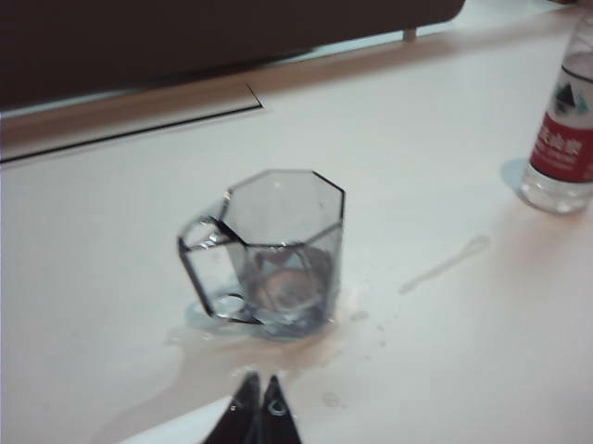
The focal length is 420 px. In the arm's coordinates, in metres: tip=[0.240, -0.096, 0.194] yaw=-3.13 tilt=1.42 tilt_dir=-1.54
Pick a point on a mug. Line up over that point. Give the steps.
Mug: at (276, 224)
Spot straight below the gripper: below the picture
Gap right in the picture ≈ -0.024 m
Gap up in the picture ≈ 0.195 m
Picture right, in the arm's axes = (cos(yaw), sin(yaw)) = (cos(-3.13), sin(-3.13)) = (-1.000, -0.012)
Picture up, in the arm's axes = (-sin(yaw), cos(yaw)) = (0.012, -1.000)
Move = gap right · picture right + gap up · picture up = -0.024 · (-1.000, -0.012) + 0.195 · (0.012, -1.000) = (0.026, -0.195) m
New position = tip + move = (0.240, -0.096) + (0.026, -0.195) = (0.266, -0.291) m
Length of the move = √(0.026² + (-0.195)²) = 0.197 m
Lined up before the move (within 0.02 m)? 0.197 ≥ 0.02, so no
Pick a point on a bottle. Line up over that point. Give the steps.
Bottle: at (557, 185)
Spot straight below the gripper: below the picture
Gap right in the picture ≈ 0.218 m
Gap up in the picture ≈ 0.268 m
Picture right, in the arm's axes = (cos(yaw), sin(yaw)) = (cos(-3.13), sin(-3.13)) = (-1.000, -0.012)
Picture up, in the arm's axes = (-sin(yaw), cos(yaw)) = (0.012, -1.000)
Move = gap right · picture right + gap up · picture up = 0.218 · (-1.000, -0.012) + 0.268 · (0.012, -1.000) = (-0.215, -0.271) m
New position = tip + move = (0.240, -0.096) + (-0.215, -0.271) = (0.025, -0.367) m
Length of the move = √((-0.215)² + (-0.271)²) = 0.346 m
Lined up before the move (within 0.02 m)? 0.346 ≥ 0.02, so no
